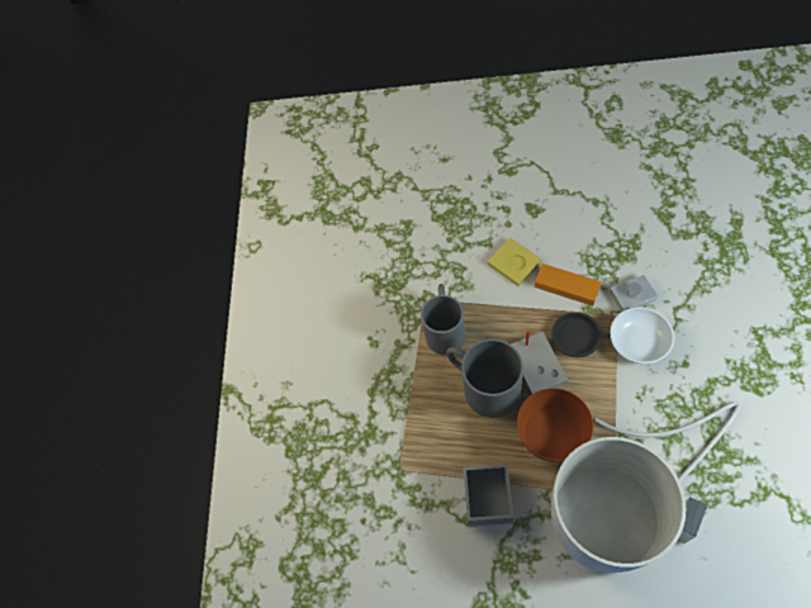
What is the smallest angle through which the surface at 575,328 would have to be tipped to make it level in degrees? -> Approx. 0 deg.
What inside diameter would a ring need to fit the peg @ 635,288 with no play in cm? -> Approx. 2.2 cm.
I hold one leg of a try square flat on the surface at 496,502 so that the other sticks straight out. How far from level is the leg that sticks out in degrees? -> Approx. 90 deg.
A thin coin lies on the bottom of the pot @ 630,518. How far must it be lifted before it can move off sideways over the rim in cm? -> Approx. 12.1 cm.
